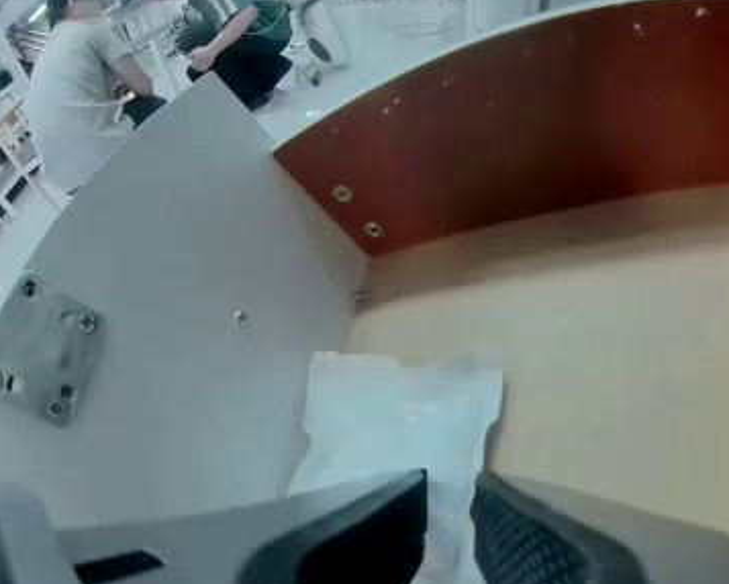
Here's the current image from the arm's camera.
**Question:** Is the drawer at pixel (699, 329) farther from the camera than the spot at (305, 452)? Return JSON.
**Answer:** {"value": false}

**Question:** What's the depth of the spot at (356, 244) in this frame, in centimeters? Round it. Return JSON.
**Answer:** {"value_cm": 22}

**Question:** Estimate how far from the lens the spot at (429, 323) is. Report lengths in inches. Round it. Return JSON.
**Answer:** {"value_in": 6}

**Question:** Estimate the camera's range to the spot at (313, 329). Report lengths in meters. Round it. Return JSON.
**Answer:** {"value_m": 0.18}

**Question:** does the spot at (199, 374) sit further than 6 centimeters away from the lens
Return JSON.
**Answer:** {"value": true}

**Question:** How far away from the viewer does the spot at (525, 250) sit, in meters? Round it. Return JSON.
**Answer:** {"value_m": 0.15}

